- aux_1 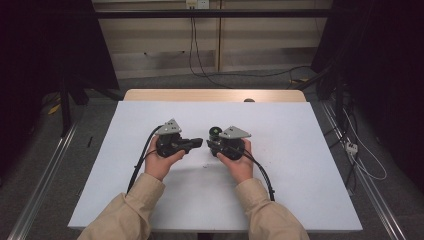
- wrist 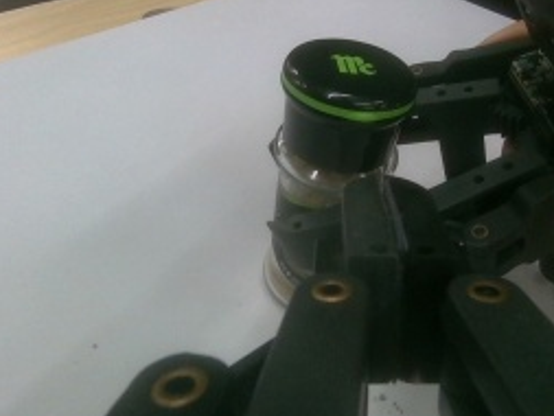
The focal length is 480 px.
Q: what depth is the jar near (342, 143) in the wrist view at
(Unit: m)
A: 0.137 metres
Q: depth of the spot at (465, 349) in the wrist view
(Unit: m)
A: 0.063 metres
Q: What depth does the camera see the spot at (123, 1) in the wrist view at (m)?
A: 0.442 metres
